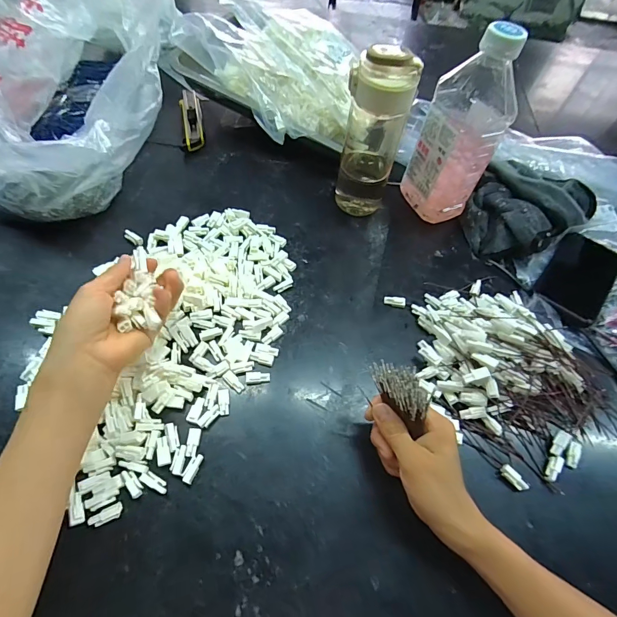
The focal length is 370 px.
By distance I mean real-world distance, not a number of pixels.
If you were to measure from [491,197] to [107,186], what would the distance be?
1.728 ft

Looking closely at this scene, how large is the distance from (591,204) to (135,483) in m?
0.683

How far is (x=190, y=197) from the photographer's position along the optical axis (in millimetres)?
532

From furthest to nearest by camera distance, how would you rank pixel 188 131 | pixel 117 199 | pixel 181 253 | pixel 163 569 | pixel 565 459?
1. pixel 188 131
2. pixel 117 199
3. pixel 181 253
4. pixel 565 459
5. pixel 163 569

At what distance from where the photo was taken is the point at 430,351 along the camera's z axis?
40.8cm

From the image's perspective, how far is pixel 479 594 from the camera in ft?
1.004

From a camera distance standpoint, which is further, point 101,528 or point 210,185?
point 210,185

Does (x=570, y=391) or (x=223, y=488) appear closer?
(x=223, y=488)

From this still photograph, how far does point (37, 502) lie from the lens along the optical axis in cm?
24.9

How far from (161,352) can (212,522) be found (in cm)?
16.9

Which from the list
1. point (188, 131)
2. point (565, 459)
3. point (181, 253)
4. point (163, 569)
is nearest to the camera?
point (163, 569)

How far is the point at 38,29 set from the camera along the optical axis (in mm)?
512

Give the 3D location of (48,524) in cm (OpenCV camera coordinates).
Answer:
(-18.2, 15.1, 25.7)

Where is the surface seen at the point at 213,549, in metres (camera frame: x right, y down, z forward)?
(-0.080, 0.203, 0.311)

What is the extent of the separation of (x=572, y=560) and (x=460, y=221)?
40.3 centimetres

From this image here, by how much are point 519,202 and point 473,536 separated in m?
0.425

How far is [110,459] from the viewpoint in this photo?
0.335 metres

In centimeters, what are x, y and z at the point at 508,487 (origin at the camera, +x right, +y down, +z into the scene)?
(19.2, 17.2, 35.4)

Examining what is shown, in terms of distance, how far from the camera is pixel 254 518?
1.062ft

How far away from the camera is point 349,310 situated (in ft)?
1.466

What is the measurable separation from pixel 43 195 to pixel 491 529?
0.551 metres

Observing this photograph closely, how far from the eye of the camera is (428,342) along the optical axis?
422 mm

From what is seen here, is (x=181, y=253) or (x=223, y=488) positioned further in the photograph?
(x=181, y=253)
